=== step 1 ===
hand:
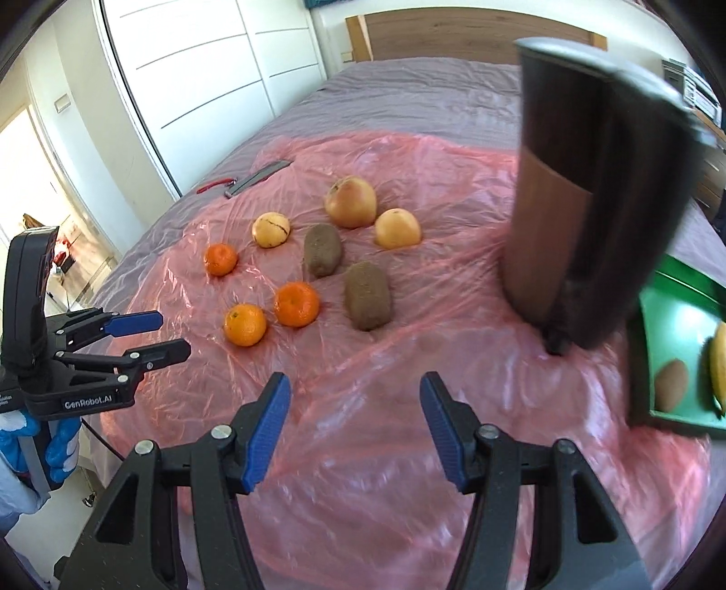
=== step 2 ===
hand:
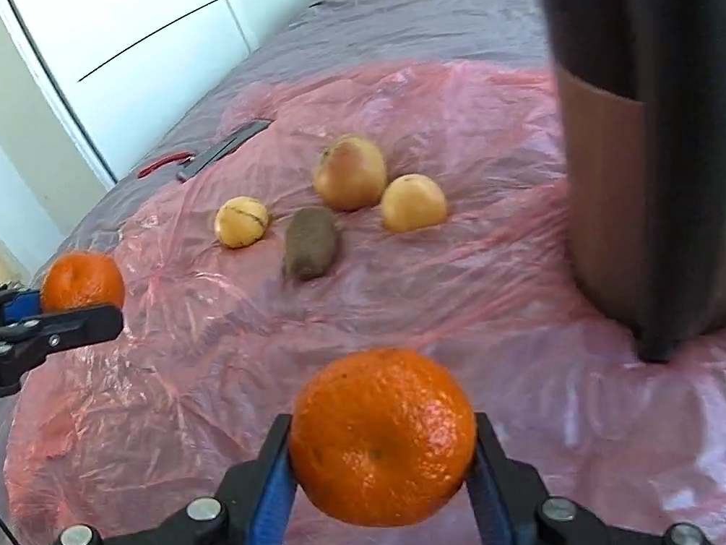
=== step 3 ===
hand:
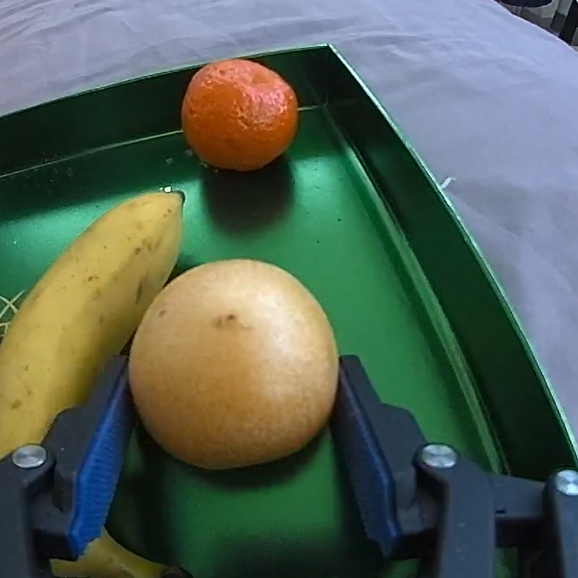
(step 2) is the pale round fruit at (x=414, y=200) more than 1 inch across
yep

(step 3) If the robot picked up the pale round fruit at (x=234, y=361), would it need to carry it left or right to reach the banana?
left

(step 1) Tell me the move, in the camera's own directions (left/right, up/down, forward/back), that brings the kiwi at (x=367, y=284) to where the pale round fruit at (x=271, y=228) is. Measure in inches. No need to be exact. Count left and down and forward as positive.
(5, -3, 4)

